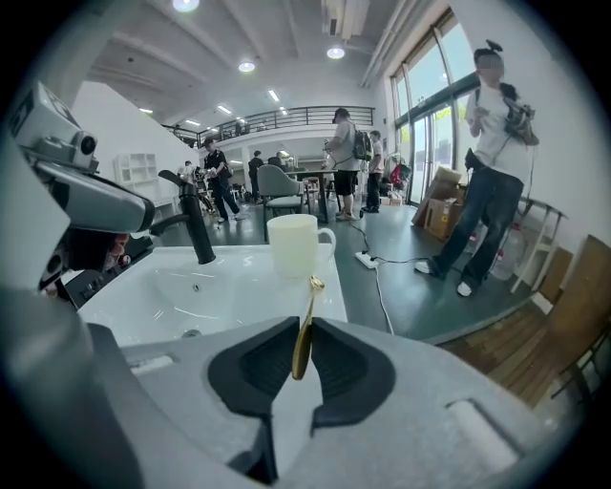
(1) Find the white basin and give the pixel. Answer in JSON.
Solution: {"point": [219, 287]}
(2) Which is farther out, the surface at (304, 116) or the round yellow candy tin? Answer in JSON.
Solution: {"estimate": null}
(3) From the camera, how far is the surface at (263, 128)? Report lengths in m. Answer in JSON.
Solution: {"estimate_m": 4.6}
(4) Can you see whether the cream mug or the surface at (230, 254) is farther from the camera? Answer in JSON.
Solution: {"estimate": "surface at (230, 254)"}
